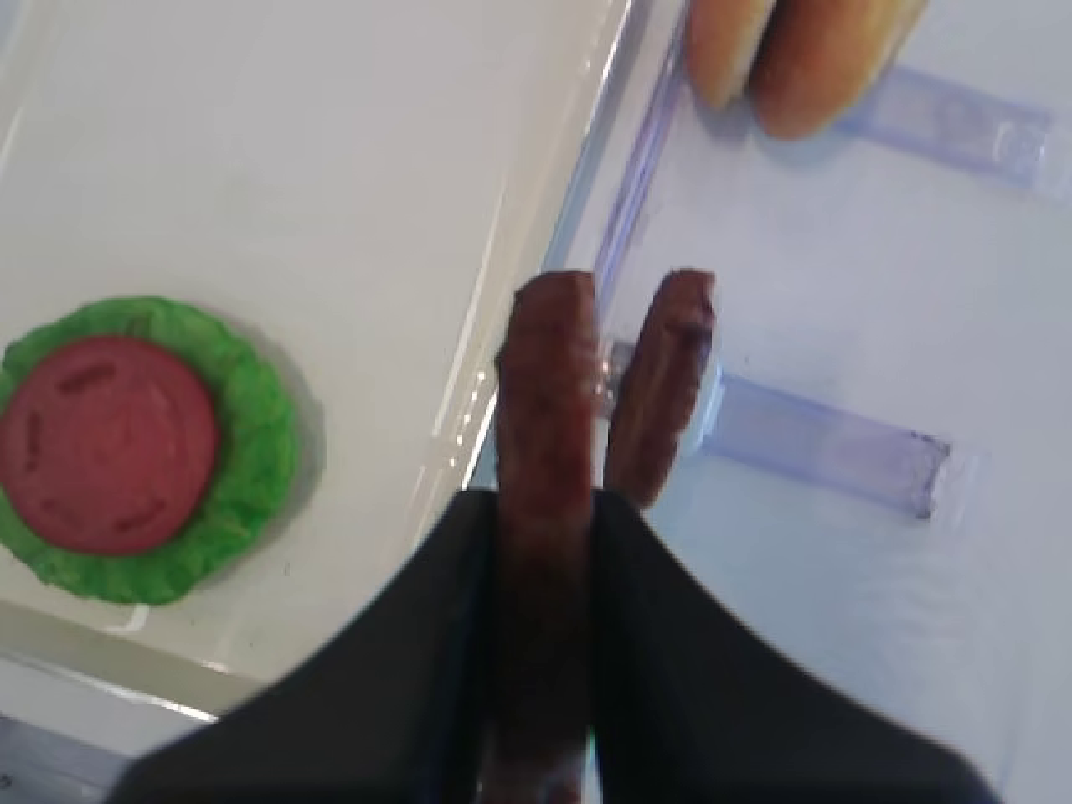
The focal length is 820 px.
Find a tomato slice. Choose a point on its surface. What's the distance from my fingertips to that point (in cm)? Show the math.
Where the fingertips would meet: at (538, 543), depth ≈ 12.2 cm
Tomato slice: at (109, 436), depth ≈ 30.9 cm
Forward = object depth - fingertip depth = 30.9 - 12.2 = 18.7 cm
Right of the fingertips ≈ -16.1 cm
Down from the fingertips ≈ -0.2 cm
Distance = √(forward² + right² + down²) = √(18.7² + (-16.1)² + (-0.2)²) = 24.7 cm
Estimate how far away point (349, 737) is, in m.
0.060
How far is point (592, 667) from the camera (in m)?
0.104
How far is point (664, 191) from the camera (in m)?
0.343
